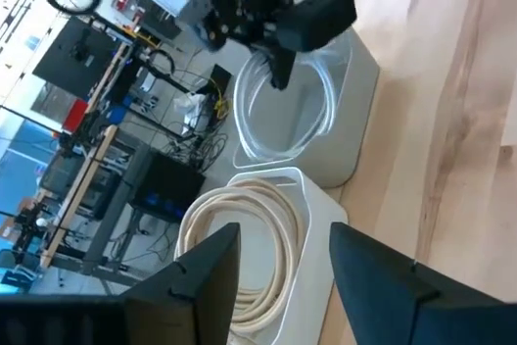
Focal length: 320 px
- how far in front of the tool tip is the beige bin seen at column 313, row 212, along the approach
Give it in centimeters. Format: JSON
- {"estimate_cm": 17.0}
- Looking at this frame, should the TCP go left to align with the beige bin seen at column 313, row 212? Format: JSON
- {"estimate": false}
